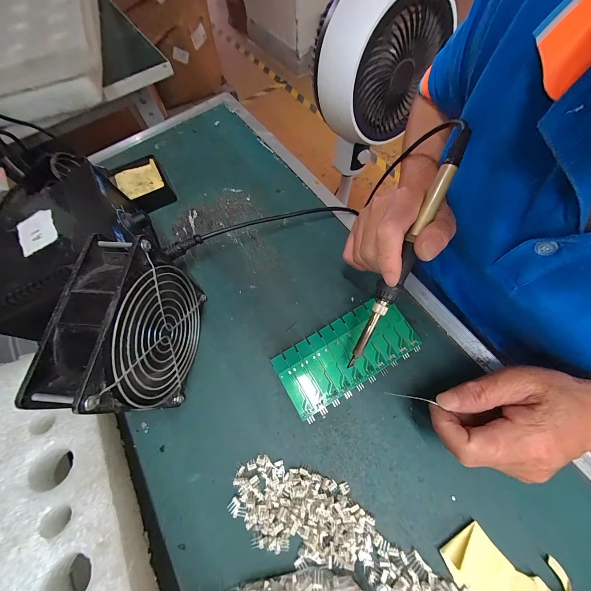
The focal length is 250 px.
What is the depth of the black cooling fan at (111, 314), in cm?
21.0
